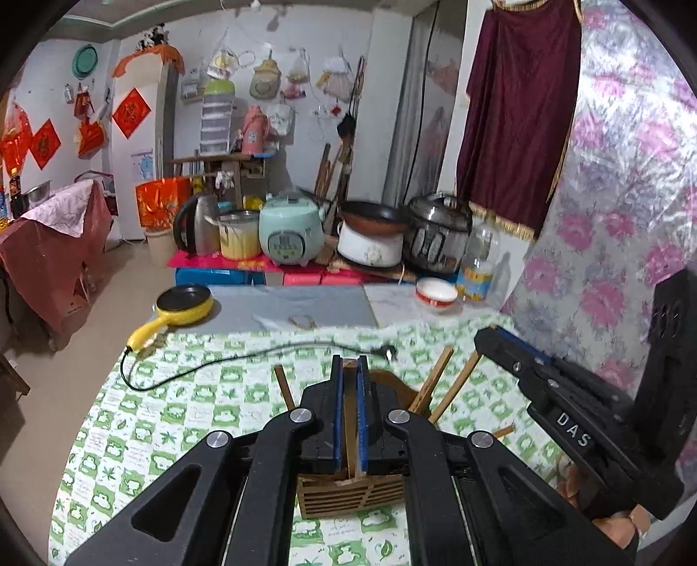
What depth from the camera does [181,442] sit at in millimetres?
287

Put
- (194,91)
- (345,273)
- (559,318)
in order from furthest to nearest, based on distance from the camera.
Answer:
(194,91), (345,273), (559,318)

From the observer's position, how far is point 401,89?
164.0 centimetres

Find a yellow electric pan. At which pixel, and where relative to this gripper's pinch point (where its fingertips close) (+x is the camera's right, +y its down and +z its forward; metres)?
(183,305), offset (-0.393, -0.014, 0.416)

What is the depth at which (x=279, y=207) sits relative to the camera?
2.584 ft

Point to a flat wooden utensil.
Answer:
(350, 418)

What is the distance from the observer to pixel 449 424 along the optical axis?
38.4 centimetres

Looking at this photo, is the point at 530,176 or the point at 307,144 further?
the point at 307,144

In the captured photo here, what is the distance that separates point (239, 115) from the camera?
66.65 inches

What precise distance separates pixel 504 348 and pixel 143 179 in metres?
2.488

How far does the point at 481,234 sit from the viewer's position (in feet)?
2.292

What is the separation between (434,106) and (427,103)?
0.238 feet

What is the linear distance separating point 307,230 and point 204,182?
146.3 cm

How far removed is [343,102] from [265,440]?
93.87 inches

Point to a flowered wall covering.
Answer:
(632, 196)

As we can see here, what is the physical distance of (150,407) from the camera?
0.322m

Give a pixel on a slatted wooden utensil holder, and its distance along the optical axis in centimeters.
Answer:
(349, 496), 21.4 centimeters

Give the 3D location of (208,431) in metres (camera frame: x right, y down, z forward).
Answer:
(-0.208, 0.198, 0.317)

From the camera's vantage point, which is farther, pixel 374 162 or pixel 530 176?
pixel 374 162

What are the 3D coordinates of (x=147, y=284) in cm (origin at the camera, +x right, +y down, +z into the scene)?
(-131.1, -7.5, 137.7)

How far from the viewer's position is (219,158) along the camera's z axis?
1570 millimetres
